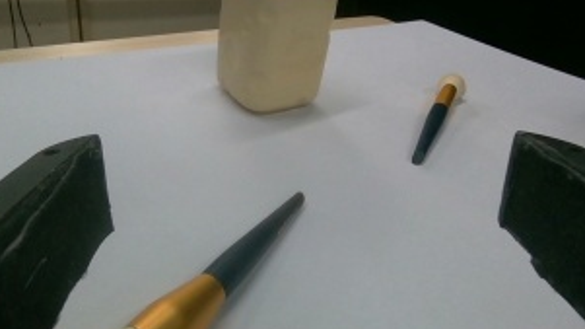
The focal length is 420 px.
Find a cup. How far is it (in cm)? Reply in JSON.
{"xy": [278, 8], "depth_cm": 32.7}
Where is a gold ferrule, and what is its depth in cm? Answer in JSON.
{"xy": [172, 322], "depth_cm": 16.6}
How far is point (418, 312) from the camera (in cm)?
21.6
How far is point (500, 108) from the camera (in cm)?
45.8
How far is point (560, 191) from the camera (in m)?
0.075
